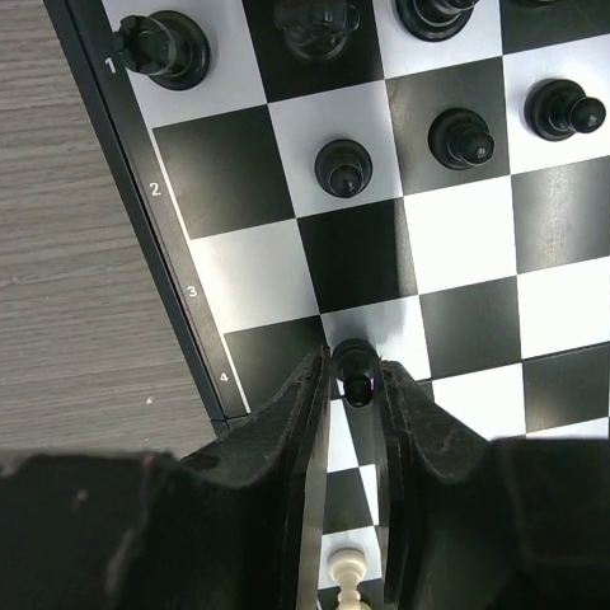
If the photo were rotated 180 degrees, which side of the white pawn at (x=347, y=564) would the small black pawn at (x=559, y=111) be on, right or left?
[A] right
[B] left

B

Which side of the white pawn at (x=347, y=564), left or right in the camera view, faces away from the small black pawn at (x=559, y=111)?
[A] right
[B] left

B

